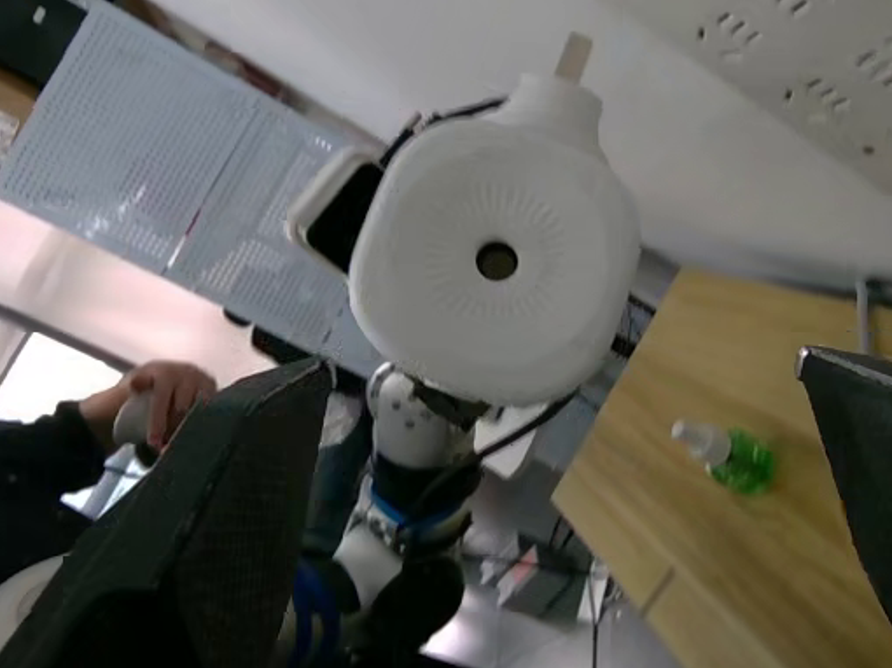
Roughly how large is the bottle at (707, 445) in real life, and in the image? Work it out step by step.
Actual span ≈ 8.8 cm
Edge pixels: (674, 428), (771, 477)
Span in pixels = √((771 - 674)² + (477 - 428)²) = 109 px
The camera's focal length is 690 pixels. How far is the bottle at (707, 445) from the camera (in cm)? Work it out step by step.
Depth = focal length × actual span / span in pixels = 690 × 8.8 / 109 = 55.7 cm
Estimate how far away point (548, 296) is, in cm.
12.4
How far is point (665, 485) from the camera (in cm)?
66.9
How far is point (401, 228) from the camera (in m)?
0.124
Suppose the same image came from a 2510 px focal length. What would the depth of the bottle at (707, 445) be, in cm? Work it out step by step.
Depth = focal length × actual span / span in pixels = 2510 × 8.8 / 109 = 202.6 cm
